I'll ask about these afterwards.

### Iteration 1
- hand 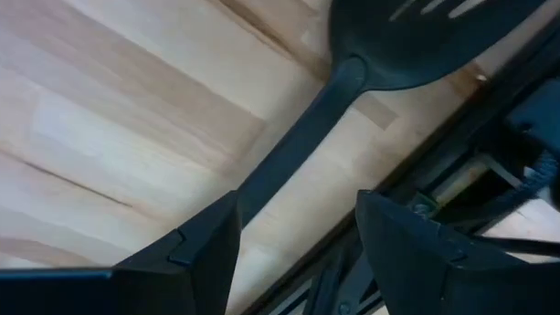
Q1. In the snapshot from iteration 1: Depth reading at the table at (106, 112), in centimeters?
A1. 15.0

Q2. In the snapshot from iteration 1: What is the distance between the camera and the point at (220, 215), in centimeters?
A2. 8.2


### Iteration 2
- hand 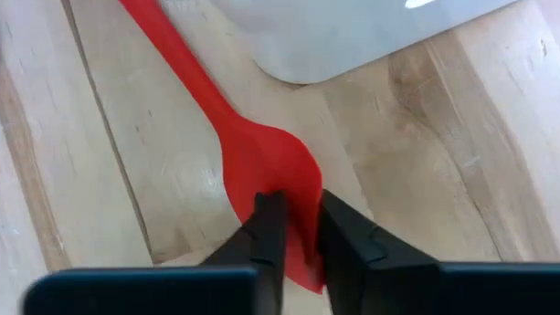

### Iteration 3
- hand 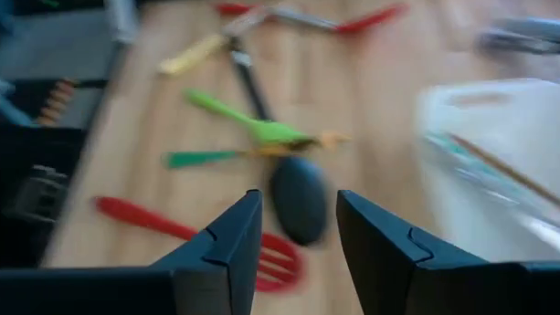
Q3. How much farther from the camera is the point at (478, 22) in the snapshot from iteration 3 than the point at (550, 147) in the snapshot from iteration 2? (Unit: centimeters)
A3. 36.2

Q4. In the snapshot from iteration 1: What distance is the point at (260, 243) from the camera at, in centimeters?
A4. 21.0


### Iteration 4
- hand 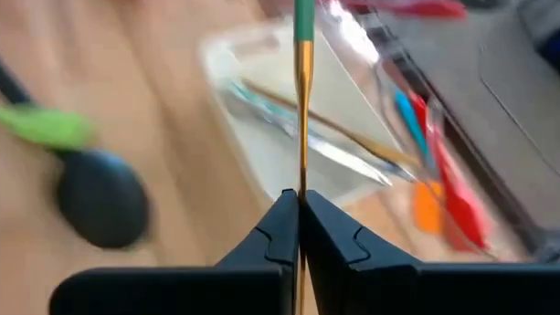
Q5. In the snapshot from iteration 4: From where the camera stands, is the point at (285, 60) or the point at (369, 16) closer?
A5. point at (285, 60)


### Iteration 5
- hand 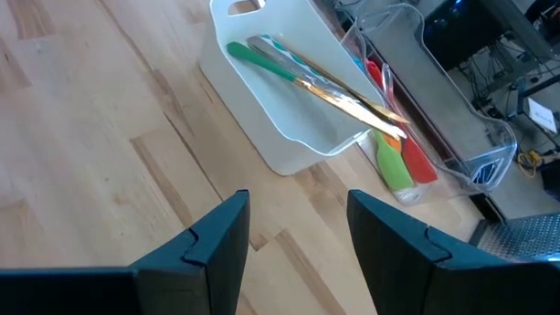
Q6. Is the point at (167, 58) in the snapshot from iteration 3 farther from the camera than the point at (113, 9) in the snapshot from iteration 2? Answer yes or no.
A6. Yes.

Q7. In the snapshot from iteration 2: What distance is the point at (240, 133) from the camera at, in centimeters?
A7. 8.3

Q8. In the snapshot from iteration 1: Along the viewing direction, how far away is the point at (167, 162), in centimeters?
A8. 16.9

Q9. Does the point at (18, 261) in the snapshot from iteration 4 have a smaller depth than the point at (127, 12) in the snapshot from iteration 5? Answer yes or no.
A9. Yes.

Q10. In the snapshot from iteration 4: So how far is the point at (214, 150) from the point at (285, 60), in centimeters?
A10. 14.0

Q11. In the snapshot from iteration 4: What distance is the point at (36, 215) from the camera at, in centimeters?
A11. 26.6

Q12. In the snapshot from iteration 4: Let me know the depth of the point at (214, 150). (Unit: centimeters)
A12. 33.5

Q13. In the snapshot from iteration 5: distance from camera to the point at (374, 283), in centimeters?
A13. 8.7

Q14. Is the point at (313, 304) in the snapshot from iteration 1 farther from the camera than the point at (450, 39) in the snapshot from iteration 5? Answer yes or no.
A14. No.

